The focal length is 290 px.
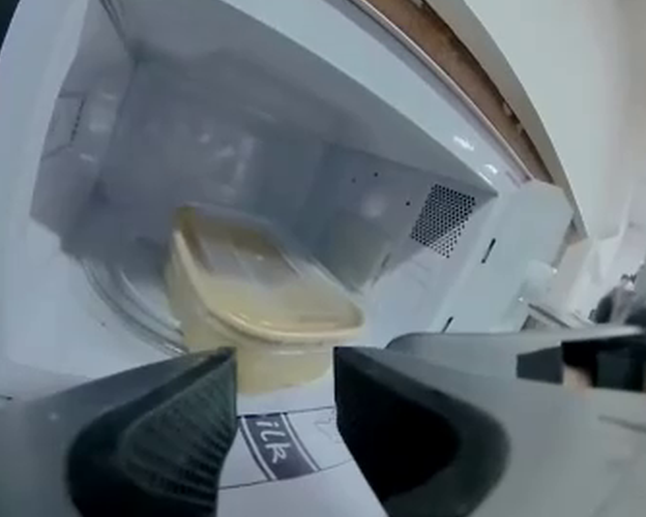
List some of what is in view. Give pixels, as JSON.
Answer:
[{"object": "container", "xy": [256, 291]}]

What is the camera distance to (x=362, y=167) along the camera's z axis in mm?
346

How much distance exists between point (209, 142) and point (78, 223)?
194 millimetres

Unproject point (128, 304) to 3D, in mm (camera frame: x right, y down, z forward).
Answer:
(-123, 34, 165)

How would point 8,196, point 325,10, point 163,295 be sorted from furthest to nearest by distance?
point 163,295, point 325,10, point 8,196

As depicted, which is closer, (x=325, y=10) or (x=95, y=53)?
(x=325, y=10)

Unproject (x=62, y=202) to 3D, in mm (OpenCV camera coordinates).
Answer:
(-212, -39, 181)

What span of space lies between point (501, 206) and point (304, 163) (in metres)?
0.27

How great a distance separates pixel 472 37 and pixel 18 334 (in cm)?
95.7

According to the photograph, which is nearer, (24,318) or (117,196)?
(24,318)

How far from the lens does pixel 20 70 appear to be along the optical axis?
0.05 meters

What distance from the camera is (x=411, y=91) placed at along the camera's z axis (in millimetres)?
130

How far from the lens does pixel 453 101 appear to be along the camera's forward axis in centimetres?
14.8

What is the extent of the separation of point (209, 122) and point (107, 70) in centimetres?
15.5

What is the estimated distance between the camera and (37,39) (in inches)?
1.86

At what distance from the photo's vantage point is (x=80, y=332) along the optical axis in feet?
0.42

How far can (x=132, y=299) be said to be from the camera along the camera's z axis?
17.1 centimetres

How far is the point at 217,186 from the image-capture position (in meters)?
0.36
